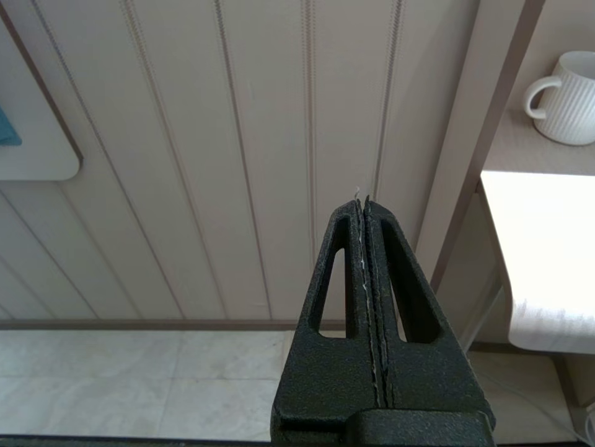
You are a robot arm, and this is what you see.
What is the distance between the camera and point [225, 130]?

0.72 m

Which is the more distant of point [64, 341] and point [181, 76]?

Point [64, 341]

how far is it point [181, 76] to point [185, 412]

0.83 m

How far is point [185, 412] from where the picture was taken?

1.06 m

